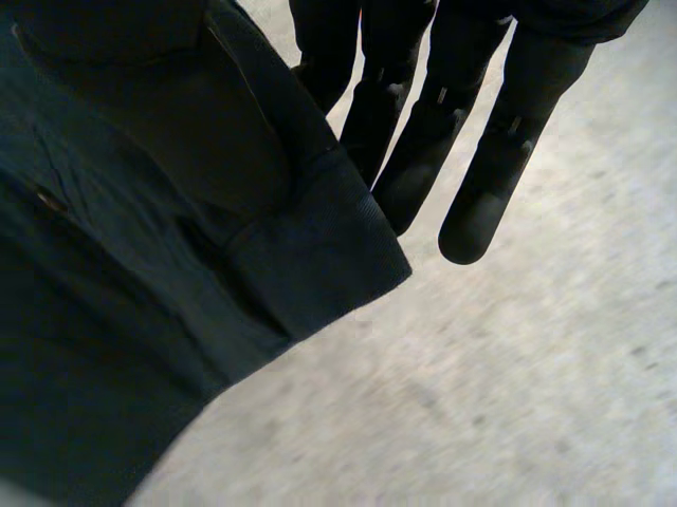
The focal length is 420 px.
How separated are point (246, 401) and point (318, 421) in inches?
3.60

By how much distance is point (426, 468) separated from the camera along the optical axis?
496mm

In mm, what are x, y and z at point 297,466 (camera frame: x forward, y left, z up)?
(482, 43, -252)

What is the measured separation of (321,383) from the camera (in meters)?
0.53

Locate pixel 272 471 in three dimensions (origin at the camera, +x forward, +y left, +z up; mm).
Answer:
(478, 72, -256)

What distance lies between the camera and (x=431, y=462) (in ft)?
1.64

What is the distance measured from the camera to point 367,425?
1.664 feet

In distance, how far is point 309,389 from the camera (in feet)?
1.72

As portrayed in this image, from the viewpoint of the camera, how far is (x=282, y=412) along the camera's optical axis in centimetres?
50.9

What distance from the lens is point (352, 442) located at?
49.7 cm

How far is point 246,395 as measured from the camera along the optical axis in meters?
0.51

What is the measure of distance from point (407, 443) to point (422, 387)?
71 mm

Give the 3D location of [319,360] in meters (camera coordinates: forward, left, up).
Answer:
(0.542, 0.019, -0.144)

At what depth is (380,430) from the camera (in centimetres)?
50.6
